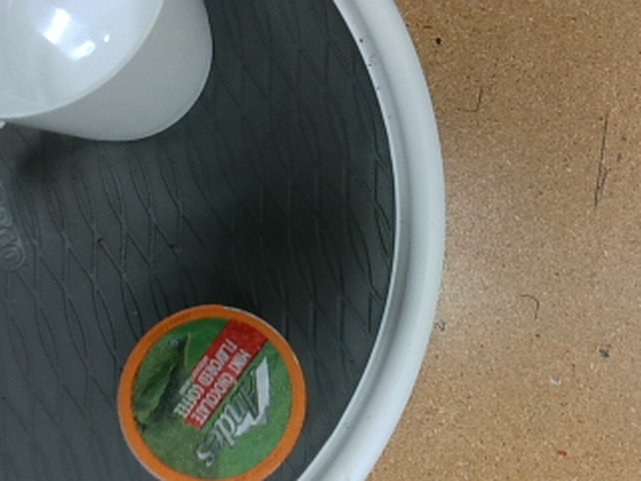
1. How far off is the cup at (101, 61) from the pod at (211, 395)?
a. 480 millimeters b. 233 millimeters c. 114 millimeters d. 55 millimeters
c. 114 millimeters
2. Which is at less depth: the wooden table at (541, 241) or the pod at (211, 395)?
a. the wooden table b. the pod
b. the pod
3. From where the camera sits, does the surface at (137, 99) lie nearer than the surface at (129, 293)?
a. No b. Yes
b. Yes
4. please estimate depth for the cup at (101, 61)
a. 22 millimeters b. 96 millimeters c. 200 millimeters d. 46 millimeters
c. 200 millimeters
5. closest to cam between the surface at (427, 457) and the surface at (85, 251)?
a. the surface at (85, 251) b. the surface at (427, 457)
a. the surface at (85, 251)
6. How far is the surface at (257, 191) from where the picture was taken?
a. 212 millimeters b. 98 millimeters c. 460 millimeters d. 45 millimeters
a. 212 millimeters
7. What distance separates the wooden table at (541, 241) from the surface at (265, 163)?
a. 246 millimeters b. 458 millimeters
a. 246 millimeters
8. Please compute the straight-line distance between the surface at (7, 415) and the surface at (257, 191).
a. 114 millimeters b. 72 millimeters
a. 114 millimeters
